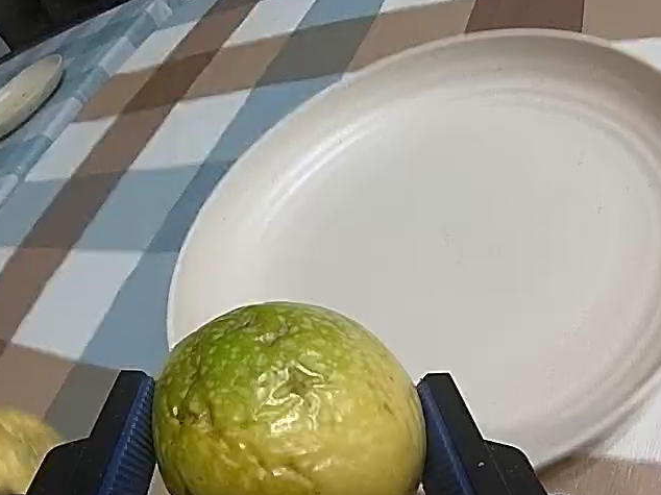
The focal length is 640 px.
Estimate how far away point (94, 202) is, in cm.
38.3
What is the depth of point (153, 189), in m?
0.36
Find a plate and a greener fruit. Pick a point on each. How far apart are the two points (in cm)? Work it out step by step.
Plate: pixel (25, 94), depth: about 91.5 cm
Greener fruit: pixel (286, 423), depth: about 9.4 cm
Offset across the image: about 46.9 cm
Depth offset = 91.5 - 9.4 = 82.1 cm
Total distance = sqrt(offset across the image^2 + depth offset^2) = sqrt(46.9^2 + 82.1^2) = 94.6 cm
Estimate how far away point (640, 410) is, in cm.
15.0
